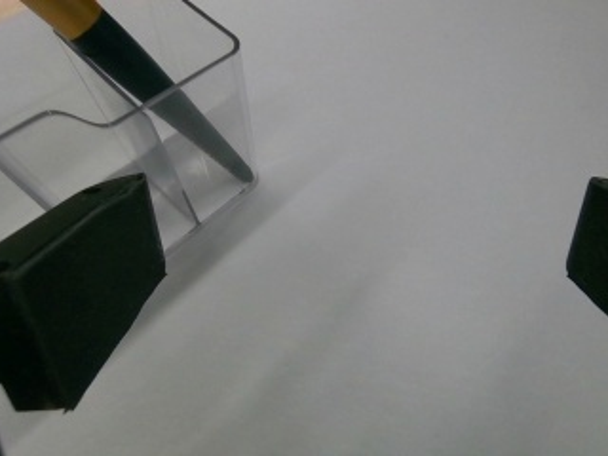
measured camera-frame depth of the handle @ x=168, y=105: 14.3 cm
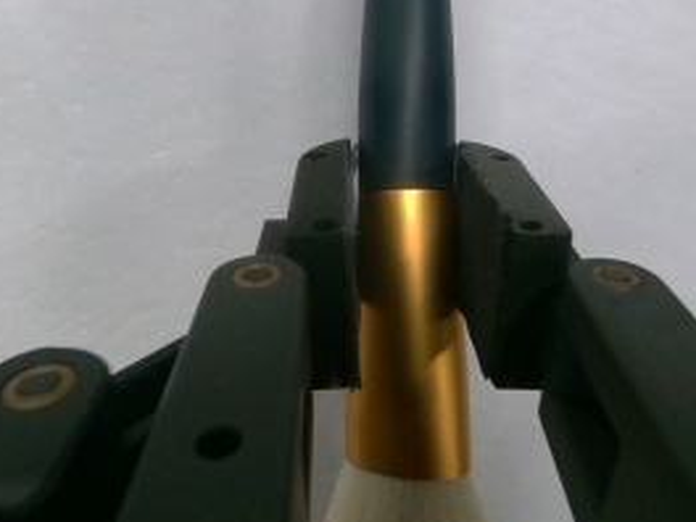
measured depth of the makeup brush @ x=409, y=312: 10.0 cm
